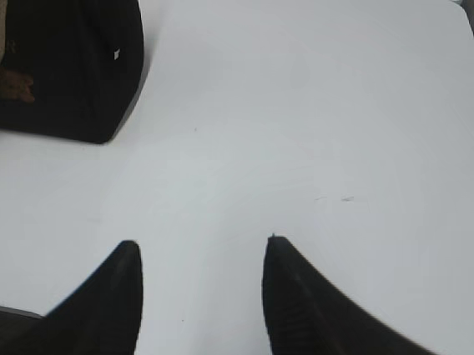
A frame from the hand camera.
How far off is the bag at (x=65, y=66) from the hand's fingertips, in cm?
29.5 cm.
